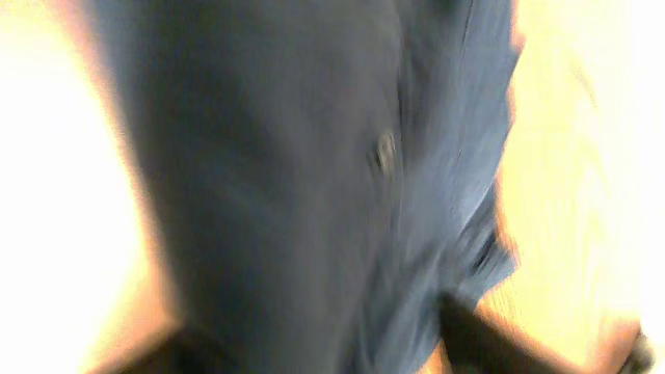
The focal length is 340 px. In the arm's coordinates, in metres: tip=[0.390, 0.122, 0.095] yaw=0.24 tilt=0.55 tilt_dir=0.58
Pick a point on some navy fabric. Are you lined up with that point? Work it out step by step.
Navy fabric: at (326, 228)
Spot straight below the gripper: (241, 208)
Error right in the image: about 0.052 m
Error up in the image: about -0.021 m
Image right, in the arm's axes = (cos(yaw), sin(yaw)) = (cos(0.24), sin(0.24)) = (0.971, 0.238)
Image up, in the arm's axes = (-sin(yaw), cos(yaw)) = (-0.238, 0.971)
Move = error right * image right + error up * image up = 0.052 * (0.971, 0.238) + (-0.021) * (-0.238, 0.971) = (0.055, -0.008) m
Goal = tip + move = (0.390, 0.122) + (0.055, -0.008) = (0.445, 0.114) m
Length of the move = sqrt(0.055^2 + (-0.008)^2) = 0.056 m
Lined up (within 0.02 m)? 0.056 >= 0.02, so no
